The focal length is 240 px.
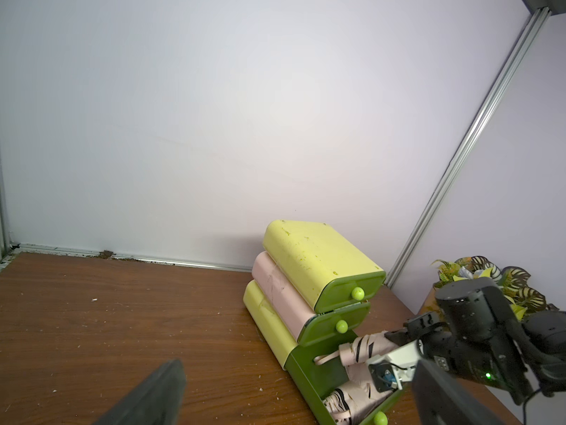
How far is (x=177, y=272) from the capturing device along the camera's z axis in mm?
594

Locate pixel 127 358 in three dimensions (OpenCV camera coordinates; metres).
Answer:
(-0.247, 0.218, 0.377)

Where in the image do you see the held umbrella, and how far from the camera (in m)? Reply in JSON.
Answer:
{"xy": [367, 344], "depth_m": 0.395}

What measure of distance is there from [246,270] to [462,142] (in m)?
0.841

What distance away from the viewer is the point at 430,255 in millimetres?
856

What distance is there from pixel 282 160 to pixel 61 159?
486 mm

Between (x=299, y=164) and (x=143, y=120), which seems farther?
(x=299, y=164)

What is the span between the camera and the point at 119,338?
40.2cm

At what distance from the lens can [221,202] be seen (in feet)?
2.190

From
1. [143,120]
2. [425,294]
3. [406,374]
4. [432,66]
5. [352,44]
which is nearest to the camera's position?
[406,374]

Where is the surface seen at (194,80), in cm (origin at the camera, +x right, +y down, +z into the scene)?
(-19.1, -26.3, 54.1)

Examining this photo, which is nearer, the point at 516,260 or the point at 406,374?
the point at 406,374

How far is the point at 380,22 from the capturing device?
596 millimetres

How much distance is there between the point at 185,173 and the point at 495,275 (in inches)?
34.17

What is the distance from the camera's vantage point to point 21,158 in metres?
0.508

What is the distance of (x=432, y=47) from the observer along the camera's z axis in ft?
2.167

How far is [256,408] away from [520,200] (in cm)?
84.2

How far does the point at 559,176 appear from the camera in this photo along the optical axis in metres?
0.593
